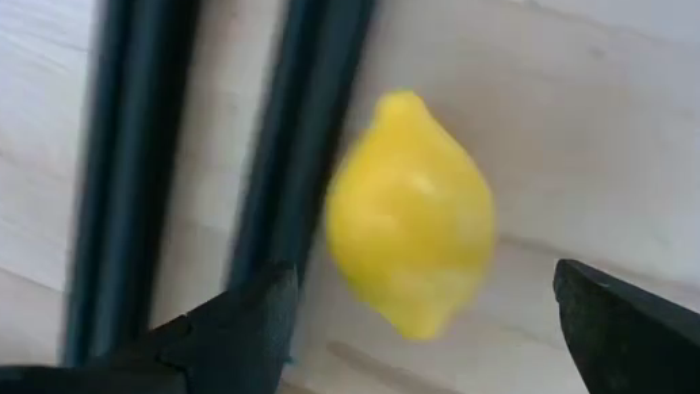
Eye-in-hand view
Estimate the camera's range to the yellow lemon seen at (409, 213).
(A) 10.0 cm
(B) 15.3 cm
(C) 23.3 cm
(A)
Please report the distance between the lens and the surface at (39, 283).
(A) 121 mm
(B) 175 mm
(B)
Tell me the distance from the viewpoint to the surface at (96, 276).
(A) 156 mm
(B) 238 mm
(A)
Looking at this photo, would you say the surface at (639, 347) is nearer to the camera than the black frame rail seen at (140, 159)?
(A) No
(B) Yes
(B)
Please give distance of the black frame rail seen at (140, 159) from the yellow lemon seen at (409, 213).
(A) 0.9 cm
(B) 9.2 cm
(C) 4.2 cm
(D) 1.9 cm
(B)
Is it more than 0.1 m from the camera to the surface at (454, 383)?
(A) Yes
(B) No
(A)
